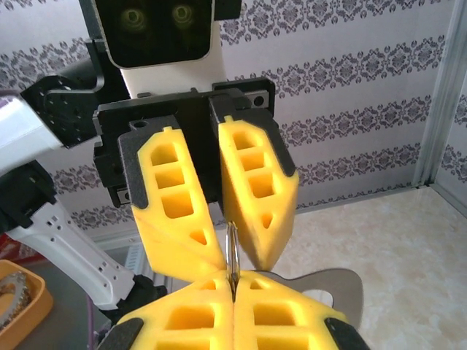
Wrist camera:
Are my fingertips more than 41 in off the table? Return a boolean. false
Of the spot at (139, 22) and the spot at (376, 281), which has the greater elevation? the spot at (139, 22)
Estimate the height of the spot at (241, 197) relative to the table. ~18.8 in
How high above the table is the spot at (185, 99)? ~19.8 in
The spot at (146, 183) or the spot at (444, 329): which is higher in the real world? the spot at (146, 183)
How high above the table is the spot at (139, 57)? ~20.7 in
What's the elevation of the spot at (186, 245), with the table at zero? ~18.8 in
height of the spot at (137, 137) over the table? ~19.6 in
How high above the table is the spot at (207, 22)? ~21.0 in
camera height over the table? ~21.5 in
